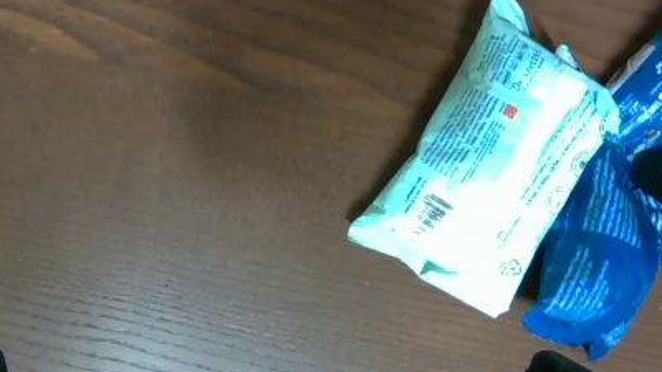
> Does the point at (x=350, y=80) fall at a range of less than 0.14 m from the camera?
no
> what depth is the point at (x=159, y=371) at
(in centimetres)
around 25.1 cm
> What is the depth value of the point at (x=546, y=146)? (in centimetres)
around 24.7 cm
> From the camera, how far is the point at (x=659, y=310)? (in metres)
around 0.294 m
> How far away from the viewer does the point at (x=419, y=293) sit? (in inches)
around 10.8 in
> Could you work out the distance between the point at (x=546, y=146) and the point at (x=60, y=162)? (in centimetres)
around 22.3 cm
